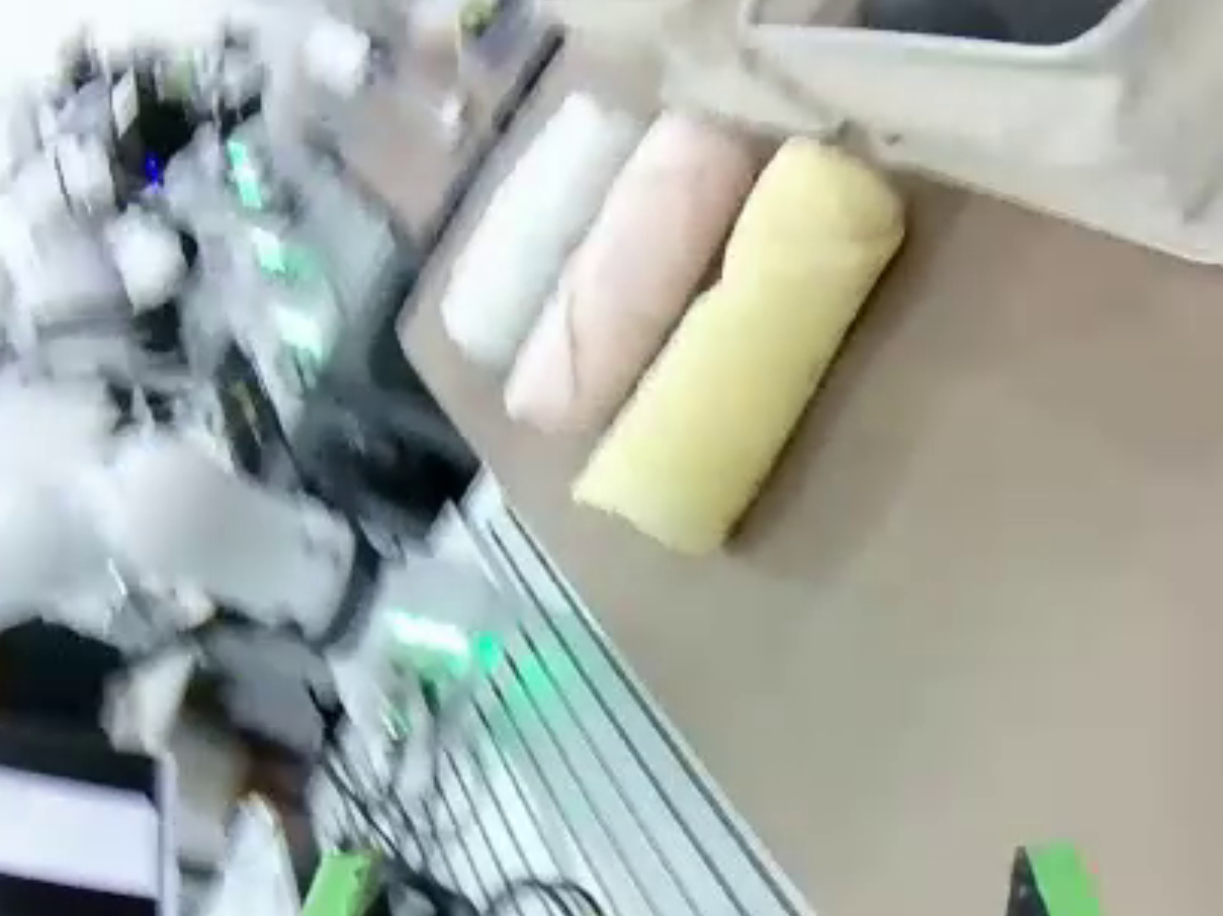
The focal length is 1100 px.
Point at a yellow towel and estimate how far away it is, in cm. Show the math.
Location: (687, 459)
Opposite edges: (641, 529), (861, 166)
Size in pixels = √((861 − 641)² + (529 − 166)²) = 424 px
True size ≈ 21.2 cm
Distance from the camera = focal length × true size / size in pixels = 1100 × 21.2 / 424 = 55.0 cm
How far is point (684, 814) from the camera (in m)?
0.771
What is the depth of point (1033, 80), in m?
0.353
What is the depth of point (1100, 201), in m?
0.417
